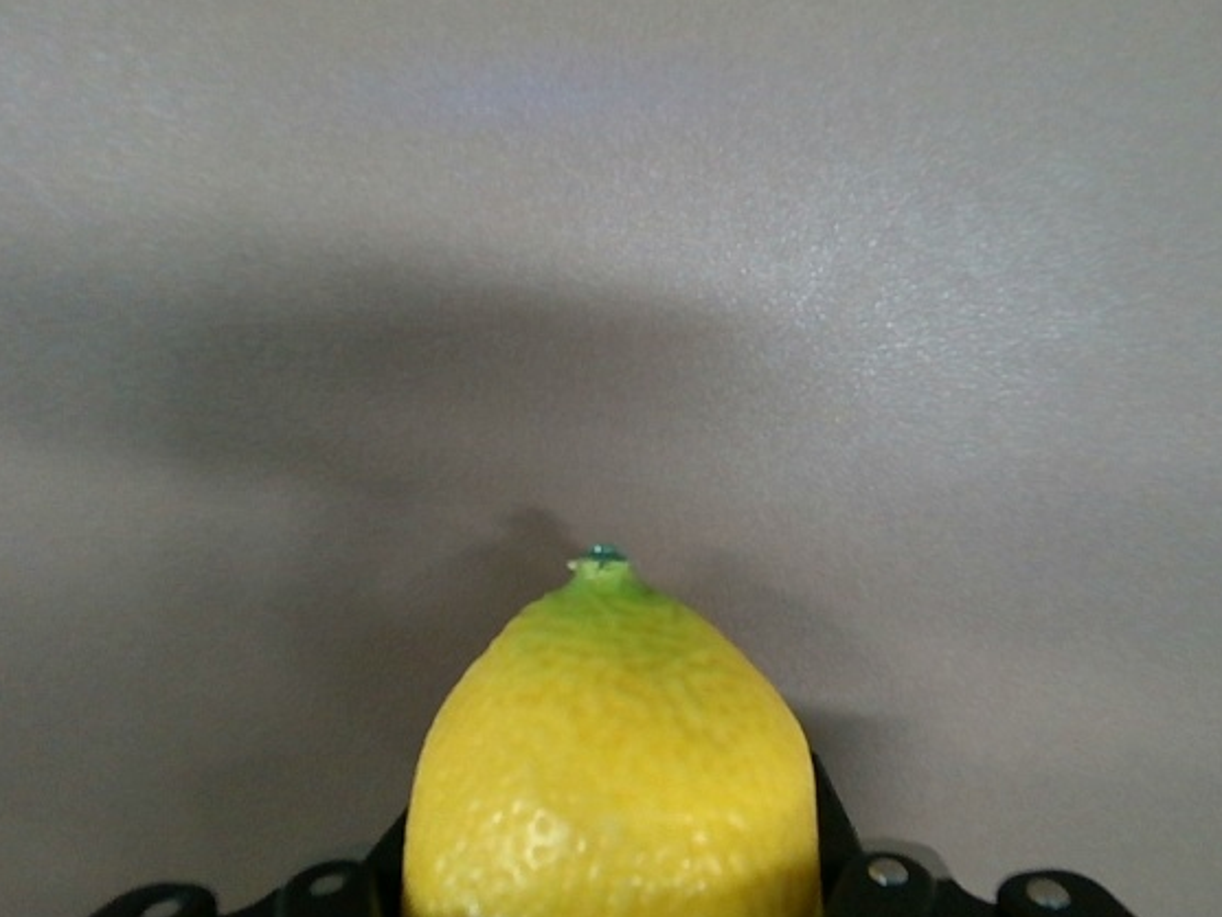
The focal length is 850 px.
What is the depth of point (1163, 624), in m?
0.150
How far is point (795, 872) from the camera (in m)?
0.112
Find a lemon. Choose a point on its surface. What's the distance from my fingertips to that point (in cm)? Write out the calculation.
Where the fingertips would meet: at (634, 786), depth ≈ 16.4 cm
Lemon: at (613, 808), depth ≈ 10.5 cm
Forward = object depth − fingertip depth = 10.5 − 16.4 = -5.9 cm
Right of the fingertips ≈ 0.1 cm
Down from the fingertips ≈ -1.9 cm
Straight-line distance = √(forward² + right² + down²) = √((-5.9)² + 0.1² + (-1.9)²) = 6.2 cm
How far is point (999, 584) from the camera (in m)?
0.147
